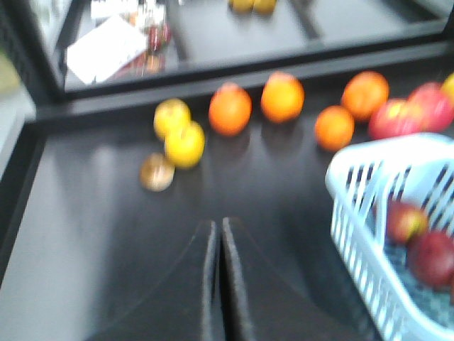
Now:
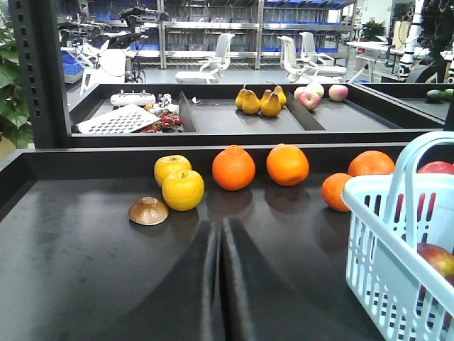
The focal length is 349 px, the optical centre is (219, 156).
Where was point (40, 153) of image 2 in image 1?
[42, 121]
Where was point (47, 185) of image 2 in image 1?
[58, 145]
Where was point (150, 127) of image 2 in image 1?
[141, 56]
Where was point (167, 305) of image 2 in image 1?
on the gripper
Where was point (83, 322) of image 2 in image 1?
[124, 292]
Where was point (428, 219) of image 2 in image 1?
[405, 176]
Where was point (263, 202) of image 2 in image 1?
[260, 143]
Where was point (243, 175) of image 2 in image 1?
[239, 120]
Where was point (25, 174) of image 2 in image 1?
[33, 138]
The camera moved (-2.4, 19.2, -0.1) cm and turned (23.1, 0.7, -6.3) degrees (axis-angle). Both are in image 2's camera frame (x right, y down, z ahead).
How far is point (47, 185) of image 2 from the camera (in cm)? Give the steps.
Same point in image 1: (58, 145)
Lens distortion: small
Corrected for the turn = (58, 145) rotated by (-23.1, -0.7, 6.3) degrees = (37, 272)
Parallax in y = 272 - 185 = 87 px
Pixels from centre = 272 - 156 = 116 px
Depth = (focal length * move down - pixels from centre * move ahead) / parallax = (349 * 19.2 - 116 * (-0.1)) / 87 = (6700.8 - (-11.6)) / 87 = 6712.4 / 87 = 77.2 cm
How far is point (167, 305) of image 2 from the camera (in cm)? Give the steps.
Same point in image 1: it moves with the camera, so can't triangulate
Estimated depth ~ 6.9 cm
